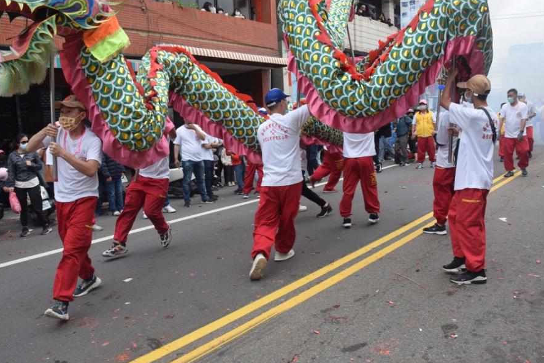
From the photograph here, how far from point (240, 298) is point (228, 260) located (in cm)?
122

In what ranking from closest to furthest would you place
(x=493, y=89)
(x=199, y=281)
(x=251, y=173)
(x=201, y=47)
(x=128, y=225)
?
(x=199, y=281) < (x=128, y=225) < (x=251, y=173) < (x=201, y=47) < (x=493, y=89)

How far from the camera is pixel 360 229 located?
254 inches

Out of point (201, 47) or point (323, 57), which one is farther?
point (201, 47)

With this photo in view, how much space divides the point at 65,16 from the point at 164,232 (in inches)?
122

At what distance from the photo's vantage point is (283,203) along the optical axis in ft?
15.9

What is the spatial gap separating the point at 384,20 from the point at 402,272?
22.5 meters

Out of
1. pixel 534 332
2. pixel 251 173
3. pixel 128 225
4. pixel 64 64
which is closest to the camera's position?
pixel 534 332

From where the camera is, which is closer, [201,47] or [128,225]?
[128,225]

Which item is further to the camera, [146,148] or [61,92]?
[61,92]

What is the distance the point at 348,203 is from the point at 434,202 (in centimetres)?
116

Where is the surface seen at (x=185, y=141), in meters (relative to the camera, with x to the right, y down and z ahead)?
(-1.77, -0.81, 9.60)

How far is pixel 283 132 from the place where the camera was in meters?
4.80

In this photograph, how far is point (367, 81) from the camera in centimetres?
412

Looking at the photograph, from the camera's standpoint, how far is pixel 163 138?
201 inches

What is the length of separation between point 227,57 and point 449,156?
11191 mm

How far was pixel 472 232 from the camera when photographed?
420cm

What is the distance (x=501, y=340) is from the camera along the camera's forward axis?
3.21 m

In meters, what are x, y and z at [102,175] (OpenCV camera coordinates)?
(-3.14, -0.11, 8.68)

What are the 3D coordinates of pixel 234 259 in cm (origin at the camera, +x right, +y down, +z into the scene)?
(-43, 90, 541)

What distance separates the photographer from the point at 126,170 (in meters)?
10.7

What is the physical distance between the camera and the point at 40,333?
3757mm

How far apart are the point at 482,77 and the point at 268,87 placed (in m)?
14.0
